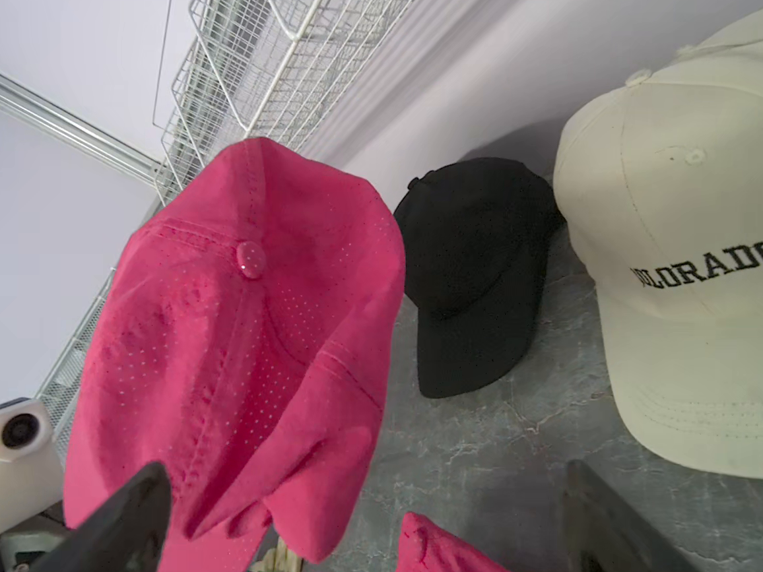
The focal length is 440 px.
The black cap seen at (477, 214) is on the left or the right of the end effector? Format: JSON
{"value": "right"}
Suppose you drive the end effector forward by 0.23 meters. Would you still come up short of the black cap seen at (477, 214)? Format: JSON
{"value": true}
